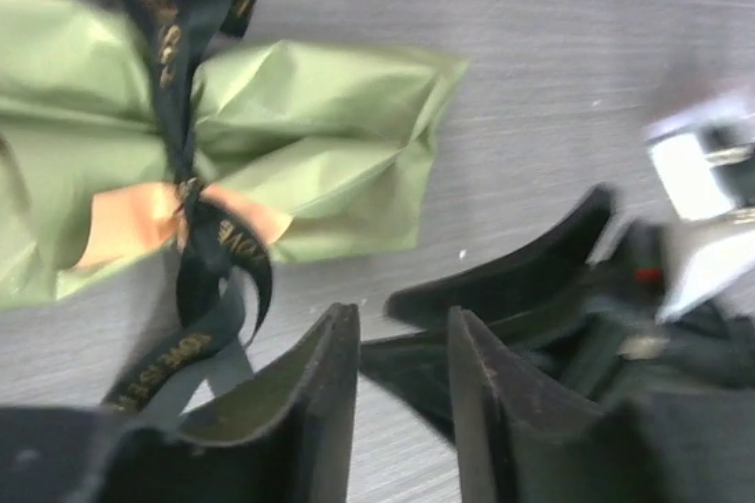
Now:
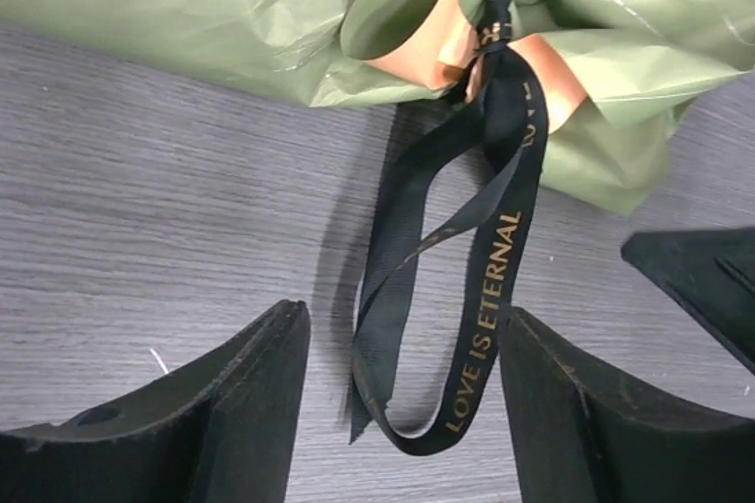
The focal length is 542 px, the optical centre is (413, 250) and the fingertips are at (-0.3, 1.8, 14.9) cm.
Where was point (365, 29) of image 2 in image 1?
[59, 243]
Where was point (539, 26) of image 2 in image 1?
[243, 149]
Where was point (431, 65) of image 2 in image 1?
[141, 232]
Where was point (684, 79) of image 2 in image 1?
[352, 173]
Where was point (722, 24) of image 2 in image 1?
[386, 102]
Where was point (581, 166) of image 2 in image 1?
[334, 241]
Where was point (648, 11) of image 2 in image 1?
[320, 115]
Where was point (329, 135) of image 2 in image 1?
[104, 293]
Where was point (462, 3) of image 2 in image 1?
[149, 176]
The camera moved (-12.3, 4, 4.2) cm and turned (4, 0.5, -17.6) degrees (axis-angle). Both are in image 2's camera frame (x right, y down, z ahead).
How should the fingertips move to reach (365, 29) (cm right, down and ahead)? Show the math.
Same point in image 1: (59, 243)
Lens distortion: small
Corrected for the turn = (59, 243) rotated by (-4, -0.5, 17.6) degrees = (67, 173)
Disparity in x = 67 - 365 = -298 px
Pixels from centre = 67 - 413 = -346 px
Depth = (focal length * move right - pixels from centre * move ahead) / disparity = (542 * (-12.3) - (-346) * 4.2) / (-298) = (-6666.6 - (-1453.2)) / (-298) = -5213.4 / (-298) = 17.5 cm
Right of the camera = (x - centre x) * depth / focal length = (365 - 413) * 17.5 / 542 = -1.5 cm
Down from the camera = (y - centre y) * depth / focal length = (29 - 250) * 17.5 / 542 = -7.1 cm
From the fingertips = (right, down, depth) - fingertips = (-1.5, -7.1, 17.5) - (-0.3, 1.8, 14.9) = (-1.2, -8.9, 2.6) cm
Would closing now pinch that exact spot? no
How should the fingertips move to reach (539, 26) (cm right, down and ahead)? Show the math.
Same point in image 1: (243, 149)
Lens distortion: small
Corrected for the turn = (243, 149) rotated by (-4, -0.5, 17.6) degrees = (273, 140)
Disparity in x = 273 - 539 = -266 px
Pixels from centre = 273 - 413 = -140 px
Depth = (focal length * move right - pixels from centre * move ahead) / disparity = (542 * (-12.3) - (-140) * 4.2) / (-266) = (-6666.6 - (-588)) / (-266) = -6078.6 / (-266) = 22.9 cm
Right of the camera = (x - centre x) * depth / focal length = (539 - 413) * 22.9 / 542 = 5.3 cm
Down from the camera = (y - centre y) * depth / focal length = (26 - 250) * 22.9 / 542 = -9.5 cm
From the fingertips = (right, down, depth) - fingertips = (5.3, -9.5, 22.9) - (-0.3, 1.8, 14.9) = (5.6, -11.3, 8.0) cm
Would closing now pinch that exact spot? no
